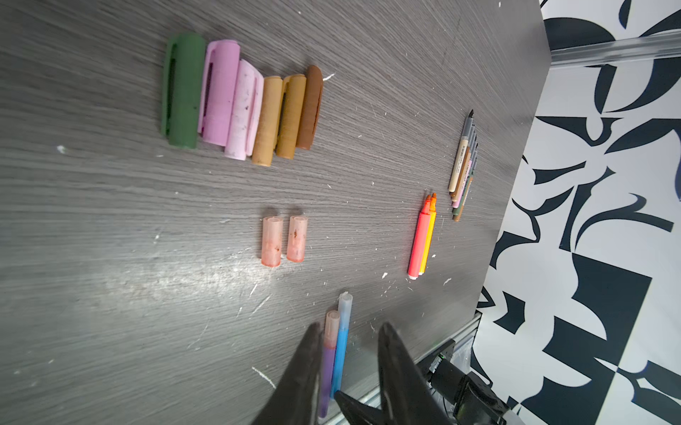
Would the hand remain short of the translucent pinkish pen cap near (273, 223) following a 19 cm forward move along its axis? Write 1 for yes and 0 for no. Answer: 0
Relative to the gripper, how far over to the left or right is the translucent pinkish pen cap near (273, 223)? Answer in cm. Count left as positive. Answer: +5.6
